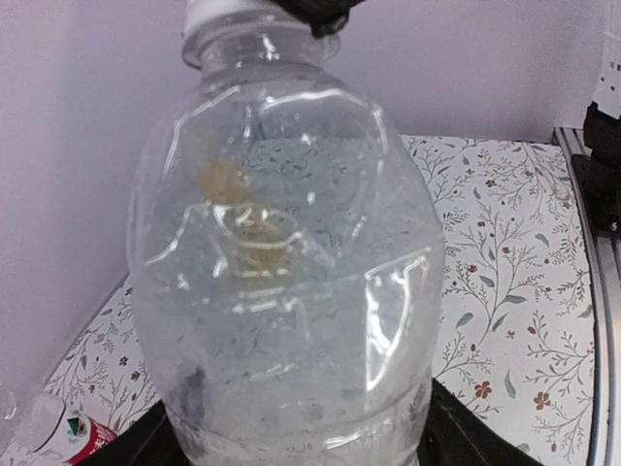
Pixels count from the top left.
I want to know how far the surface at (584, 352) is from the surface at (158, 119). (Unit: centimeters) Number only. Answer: 77.6
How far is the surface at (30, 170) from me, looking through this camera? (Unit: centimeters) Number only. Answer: 39.2
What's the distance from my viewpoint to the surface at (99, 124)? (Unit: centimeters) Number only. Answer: 49.1
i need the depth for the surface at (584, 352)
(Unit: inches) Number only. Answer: 9.5
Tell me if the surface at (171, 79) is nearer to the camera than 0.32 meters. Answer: no
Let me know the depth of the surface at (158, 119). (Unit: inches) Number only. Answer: 23.8
